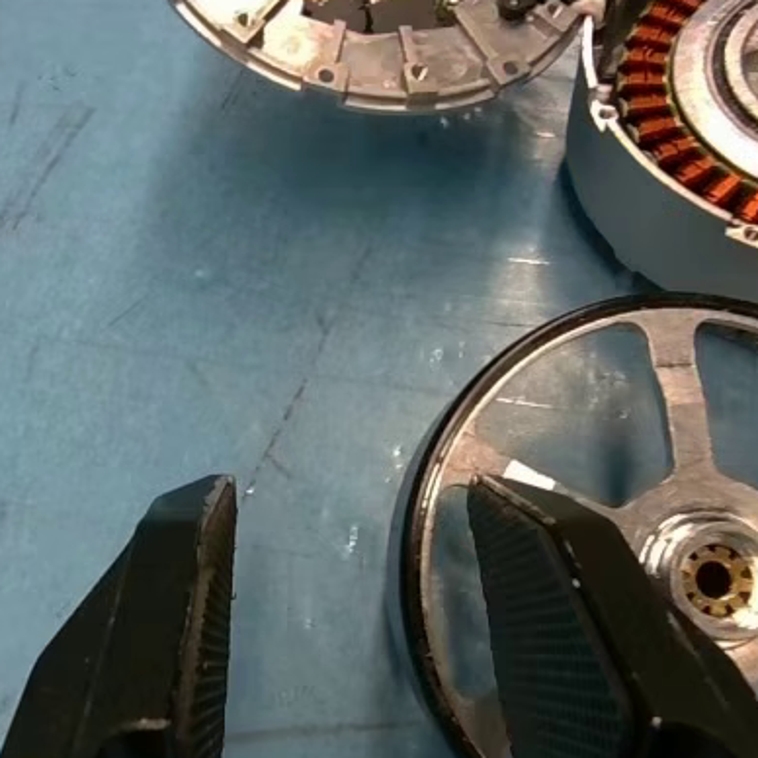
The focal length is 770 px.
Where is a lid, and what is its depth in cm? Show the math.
Position in the image: (383, 36)
Opposite edges: (206, 40), (569, 40)
Size in the image = 569 - 206 = 363 px
Physical size ≈ 6.7 cm
Depth = focal length × physical size / size in the image = 770 × 6.7 / 363 = 14.2 cm
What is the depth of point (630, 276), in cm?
15.4
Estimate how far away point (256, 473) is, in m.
0.15
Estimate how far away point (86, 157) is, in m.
0.20
